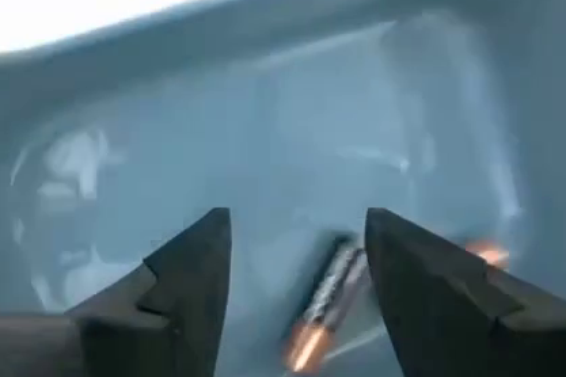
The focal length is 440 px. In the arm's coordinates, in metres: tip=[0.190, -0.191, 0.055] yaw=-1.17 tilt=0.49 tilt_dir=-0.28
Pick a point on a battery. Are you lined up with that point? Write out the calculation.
Battery: pixel (346, 275)
Where the gripper would land: (240, 210)
Error right in the image ≈ 0.039 m
Error up in the image ≈ -0.024 m
Image right, in the arm's axes = (cos(yaw), sin(yaw)) = (cos(-1.17), sin(-1.17)) = (0.390, -0.921)
Image up, in the arm's axes = (-sin(yaw), cos(yaw)) = (0.921, 0.390)
Move = error right × image right + error up × image up = 0.039 × (0.390, -0.921) + (-0.024) × (0.921, 0.390) = (-0.007, -0.045) m
Target = tip + move = (0.190, -0.191) + (-0.007, -0.045) = (0.183, -0.236) m
Distance to move = √((-0.007)² + (-0.045)²) = 0.046 m
Lined up (within 0.02 m)? 0.046 ≥ 0.02, so no
